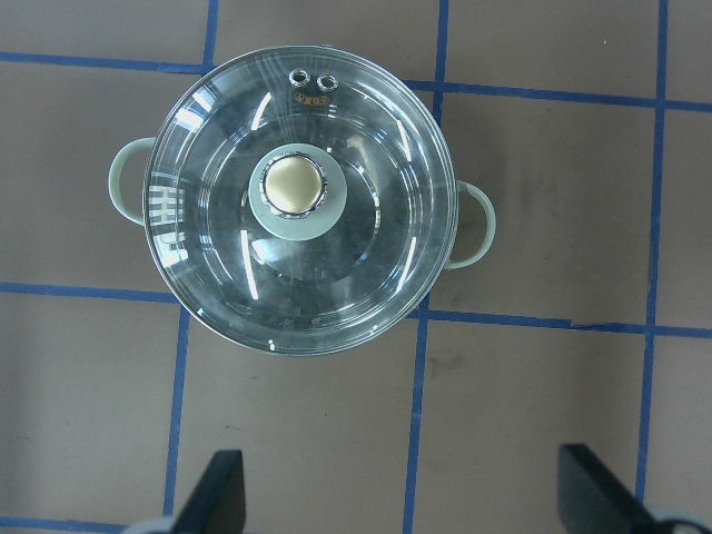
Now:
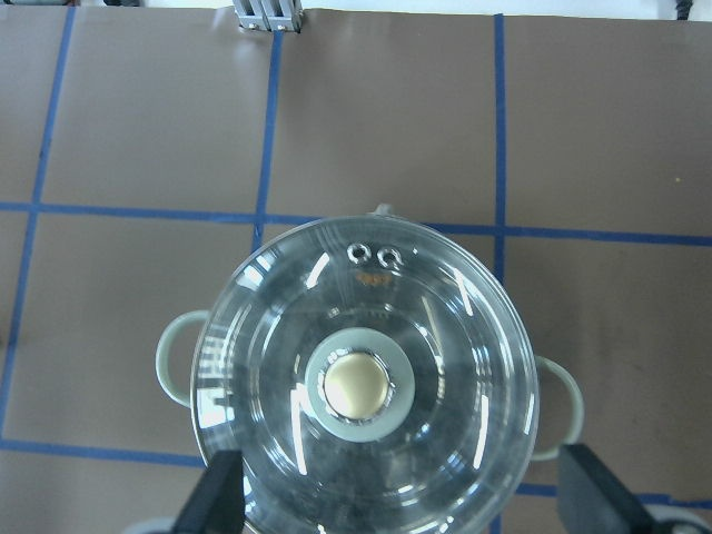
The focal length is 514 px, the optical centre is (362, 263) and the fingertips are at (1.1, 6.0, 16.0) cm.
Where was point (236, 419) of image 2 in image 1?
[184, 232]
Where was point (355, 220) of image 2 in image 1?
[296, 50]
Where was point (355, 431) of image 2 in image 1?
[294, 227]
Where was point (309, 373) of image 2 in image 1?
[252, 182]
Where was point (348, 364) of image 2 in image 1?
[286, 164]
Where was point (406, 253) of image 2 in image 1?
[344, 82]
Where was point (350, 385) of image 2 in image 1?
[288, 183]
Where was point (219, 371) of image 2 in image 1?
[169, 185]
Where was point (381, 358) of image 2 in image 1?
[316, 163]
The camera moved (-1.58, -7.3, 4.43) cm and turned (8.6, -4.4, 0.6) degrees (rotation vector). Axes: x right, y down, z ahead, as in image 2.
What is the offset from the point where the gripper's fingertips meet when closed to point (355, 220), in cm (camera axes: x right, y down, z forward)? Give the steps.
In image 1: (296, 50)
Lens distortion: small
Without the rotation = (296, 50) rotated by (-8.6, 4.4, -0.6) degrees = (336, 137)
Shift in y = 137 − 220 = -83 px
Pixels from centre = 137 − 263 = -126 px
Depth = (focal length × move down − pixels from centre × move ahead) / shift = (514 × (-7.3) − (-126) × 4.43) / (-83) = (-3752.2 − (-558.18)) / (-83) = -3194.02 / (-83) = 38.5 cm
Right of the camera = (x − centre x) × depth / focal length = (355 − 362) × 38.5 / 514 = -0.5 cm
Down from the camera = (y − centre y) × depth / focal length = (220 − 263) × 38.5 / 514 = -3.2 cm
Offset = (right, down, depth) − fingertips = (-0.5, -3.2, 38.5) − (1.1, 6.0, 16.0) = (-1.6, -9.2, 22.5) cm
Between the fingers? no
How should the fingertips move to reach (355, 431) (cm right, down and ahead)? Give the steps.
In image 1: (294, 227)
Lens distortion: small
Without the rotation = (294, 227) rotated by (-8.6, 4.4, -0.6) degrees = (334, 305)
Shift in y = 305 − 431 = -126 px
Pixels from centre = 305 − 263 = 42 px
Depth = (focal length × move down − pixels from centre × move ahead) / shift = (514 × (-7.3) − 42 × 4.43) / (-126) = (-3752.2 − 186.06) / (-126) = -3938.26 / (-126) = 31.3 cm
Right of the camera = (x − centre x) × depth / focal length = (355 − 362) × 31.3 / 514 = -0.4 cm
Down from the camera = (y − centre y) × depth / focal length = (431 − 263) × 31.3 / 514 = 10.2 cm
Offset = (right, down, depth) − fingertips = (-0.4, 10.2, 31.3) − (1.1, 6.0, 16.0) = (-1.5, 4.2, 15.3) cm
Between the fingers? no
